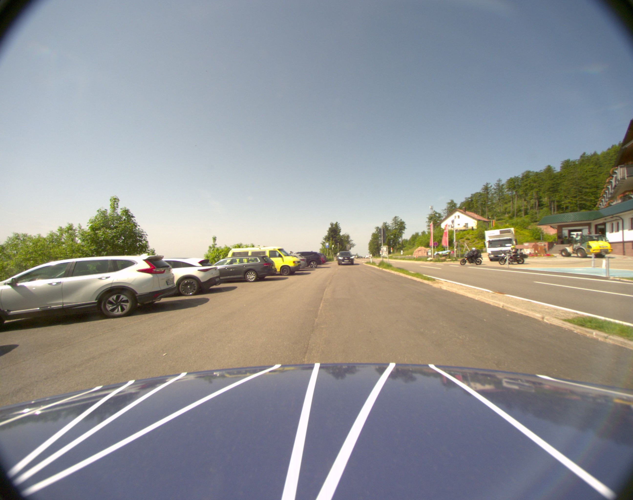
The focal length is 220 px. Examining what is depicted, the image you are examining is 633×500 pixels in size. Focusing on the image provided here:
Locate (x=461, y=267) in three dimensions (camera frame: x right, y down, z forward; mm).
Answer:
(13259, 1379, 20459)

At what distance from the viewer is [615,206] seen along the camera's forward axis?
24.8 metres

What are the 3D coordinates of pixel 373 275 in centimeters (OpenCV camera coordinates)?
(366, 150, 1449)

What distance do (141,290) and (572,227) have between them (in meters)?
49.8

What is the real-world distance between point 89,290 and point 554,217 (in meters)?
47.5

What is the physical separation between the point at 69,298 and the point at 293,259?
10.4 metres

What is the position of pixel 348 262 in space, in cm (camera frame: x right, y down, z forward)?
(339, 112, 2479)

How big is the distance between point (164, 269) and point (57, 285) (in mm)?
2224

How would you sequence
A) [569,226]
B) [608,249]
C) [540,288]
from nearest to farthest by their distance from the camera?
[540,288]
[608,249]
[569,226]

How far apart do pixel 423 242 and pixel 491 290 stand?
176 feet

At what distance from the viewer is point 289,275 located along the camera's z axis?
1452 centimetres

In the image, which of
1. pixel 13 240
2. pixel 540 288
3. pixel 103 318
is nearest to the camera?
pixel 103 318

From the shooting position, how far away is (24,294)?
526 cm

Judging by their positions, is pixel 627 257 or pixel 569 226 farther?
pixel 569 226

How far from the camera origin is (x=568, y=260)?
2210 centimetres

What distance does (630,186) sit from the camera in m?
26.3

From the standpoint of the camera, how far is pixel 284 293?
8958 millimetres

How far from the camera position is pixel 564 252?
996 inches

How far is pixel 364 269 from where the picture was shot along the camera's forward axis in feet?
62.1

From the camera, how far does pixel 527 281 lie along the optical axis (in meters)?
10.8

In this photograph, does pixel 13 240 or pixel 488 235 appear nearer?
pixel 13 240

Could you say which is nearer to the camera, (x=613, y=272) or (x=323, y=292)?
(x=323, y=292)

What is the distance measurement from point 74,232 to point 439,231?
202 feet
